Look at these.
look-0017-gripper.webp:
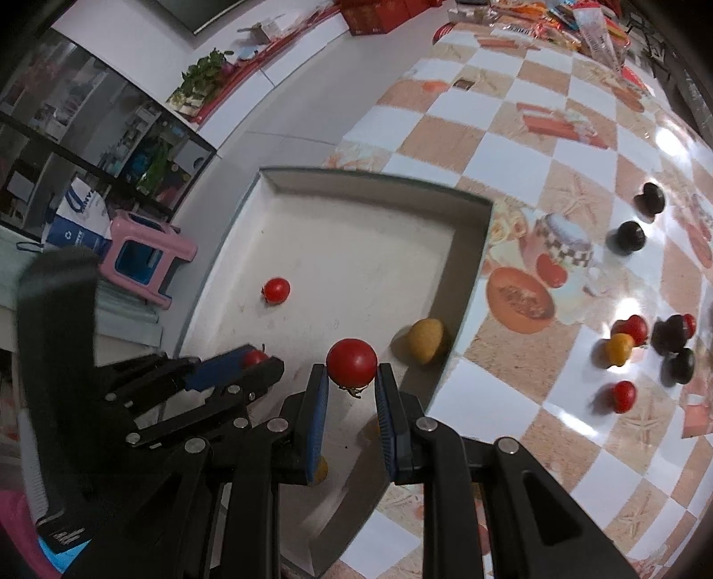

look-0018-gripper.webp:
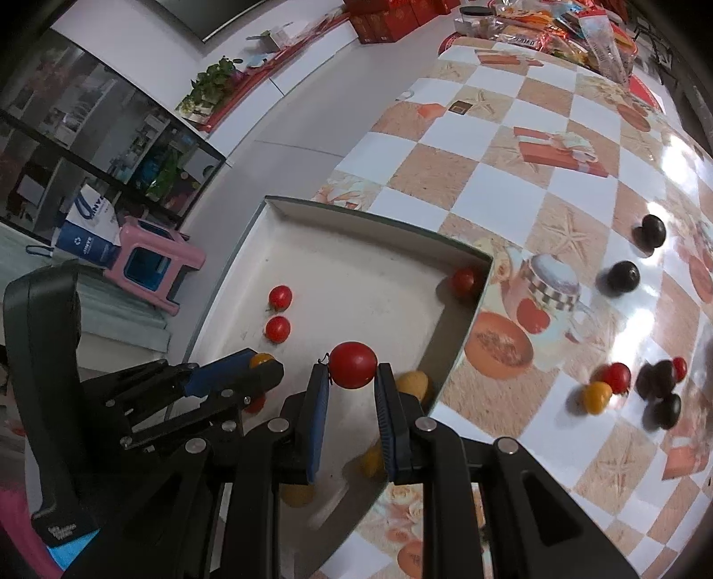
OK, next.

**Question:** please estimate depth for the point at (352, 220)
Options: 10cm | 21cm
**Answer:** 21cm

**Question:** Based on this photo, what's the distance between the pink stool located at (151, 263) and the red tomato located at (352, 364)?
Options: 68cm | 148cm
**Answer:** 148cm

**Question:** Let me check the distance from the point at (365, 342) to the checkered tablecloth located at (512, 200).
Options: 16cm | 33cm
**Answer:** 16cm

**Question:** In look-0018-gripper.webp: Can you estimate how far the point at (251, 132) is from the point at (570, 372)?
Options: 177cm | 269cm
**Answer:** 177cm

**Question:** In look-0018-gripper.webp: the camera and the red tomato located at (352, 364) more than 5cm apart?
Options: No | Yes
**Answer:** Yes

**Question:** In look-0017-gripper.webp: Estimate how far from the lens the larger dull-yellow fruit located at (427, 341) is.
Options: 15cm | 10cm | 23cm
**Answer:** 15cm

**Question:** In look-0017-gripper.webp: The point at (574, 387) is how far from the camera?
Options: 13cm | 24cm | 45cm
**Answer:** 13cm

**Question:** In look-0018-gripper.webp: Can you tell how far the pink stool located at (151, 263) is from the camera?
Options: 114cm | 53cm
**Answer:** 114cm

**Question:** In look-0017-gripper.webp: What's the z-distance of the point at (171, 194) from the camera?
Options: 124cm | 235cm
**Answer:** 124cm

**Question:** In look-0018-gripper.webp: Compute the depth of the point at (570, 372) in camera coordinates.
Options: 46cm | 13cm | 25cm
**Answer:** 13cm

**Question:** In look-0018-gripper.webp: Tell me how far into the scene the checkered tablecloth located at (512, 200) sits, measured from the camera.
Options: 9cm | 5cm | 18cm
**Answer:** 18cm

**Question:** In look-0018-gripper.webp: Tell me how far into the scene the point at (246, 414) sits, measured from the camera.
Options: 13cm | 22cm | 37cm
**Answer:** 22cm

